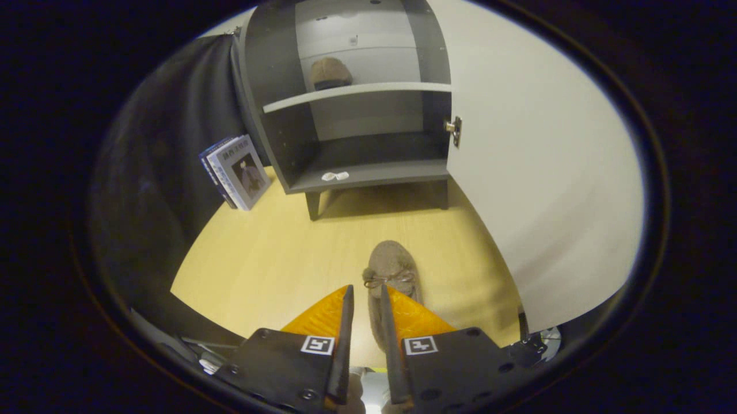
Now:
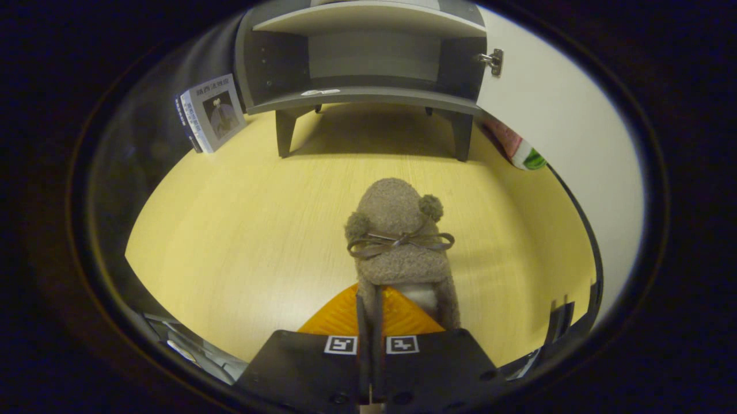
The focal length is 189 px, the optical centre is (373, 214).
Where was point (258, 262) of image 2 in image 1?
[312, 294]
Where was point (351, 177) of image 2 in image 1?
[365, 234]
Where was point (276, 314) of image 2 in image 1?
hidden
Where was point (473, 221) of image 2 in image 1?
[448, 258]
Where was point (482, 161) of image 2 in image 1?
[460, 206]
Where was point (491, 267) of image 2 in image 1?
[460, 288]
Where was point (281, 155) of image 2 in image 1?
[311, 218]
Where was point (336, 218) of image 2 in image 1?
[356, 266]
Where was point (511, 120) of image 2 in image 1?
[466, 188]
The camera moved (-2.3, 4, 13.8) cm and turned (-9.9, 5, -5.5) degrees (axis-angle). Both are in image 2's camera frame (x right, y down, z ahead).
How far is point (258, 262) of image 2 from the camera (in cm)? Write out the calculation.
Same point in image 1: (312, 294)
Lens distortion: too large to triangulate
Estimated depth: about 17.8 cm
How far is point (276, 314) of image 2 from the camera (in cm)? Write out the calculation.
Same point in image 1: hidden, so can't triangulate
Estimated depth: about 14.5 cm
